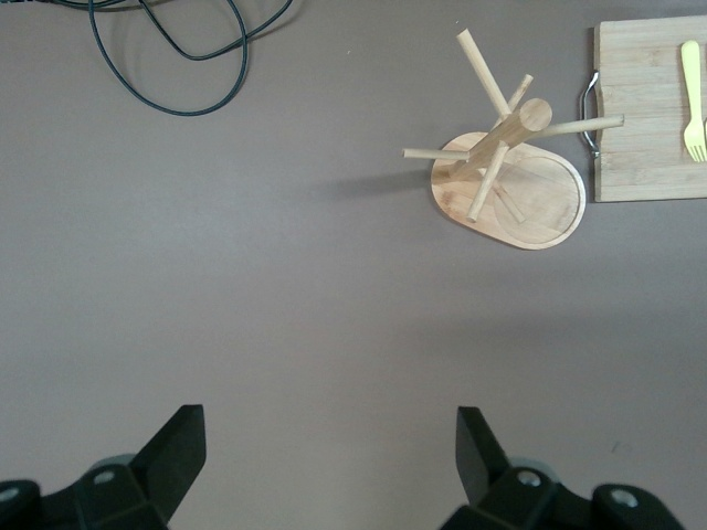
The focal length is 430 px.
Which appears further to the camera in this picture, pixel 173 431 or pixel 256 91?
pixel 256 91

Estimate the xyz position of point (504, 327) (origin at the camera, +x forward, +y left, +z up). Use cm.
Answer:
(61.8, -21.3, -8.3)

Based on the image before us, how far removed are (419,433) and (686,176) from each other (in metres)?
0.519

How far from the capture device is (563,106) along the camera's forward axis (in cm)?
59.4

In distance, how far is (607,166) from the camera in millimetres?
582

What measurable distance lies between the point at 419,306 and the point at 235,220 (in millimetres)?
293

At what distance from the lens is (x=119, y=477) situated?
0.107 m

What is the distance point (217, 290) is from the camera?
626 millimetres

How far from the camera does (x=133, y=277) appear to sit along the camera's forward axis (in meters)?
0.628

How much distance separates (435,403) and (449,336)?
0.102 meters

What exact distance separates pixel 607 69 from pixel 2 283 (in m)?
0.917

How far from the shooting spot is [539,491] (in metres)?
0.099

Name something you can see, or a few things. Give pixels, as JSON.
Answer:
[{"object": "rack", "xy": [510, 186]}]

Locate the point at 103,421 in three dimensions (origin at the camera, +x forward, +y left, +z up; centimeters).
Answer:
(64.5, 38.6, -23.1)

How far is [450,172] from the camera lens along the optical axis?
1.928 ft

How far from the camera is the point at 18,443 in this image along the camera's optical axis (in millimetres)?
651

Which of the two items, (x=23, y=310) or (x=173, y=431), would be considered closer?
(x=173, y=431)

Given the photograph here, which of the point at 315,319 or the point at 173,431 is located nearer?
the point at 173,431
